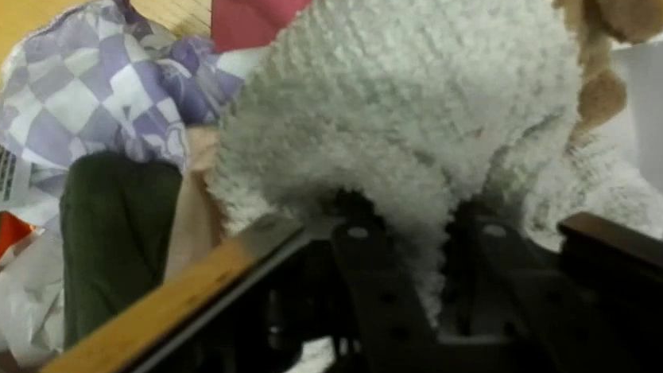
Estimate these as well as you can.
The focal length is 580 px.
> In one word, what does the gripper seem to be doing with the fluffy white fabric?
Grasping
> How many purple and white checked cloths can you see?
There is one purple and white checked cloth.
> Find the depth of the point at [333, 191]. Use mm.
149
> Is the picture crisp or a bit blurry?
A bit blurry
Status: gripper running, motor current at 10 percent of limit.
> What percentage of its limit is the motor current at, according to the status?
10 percent
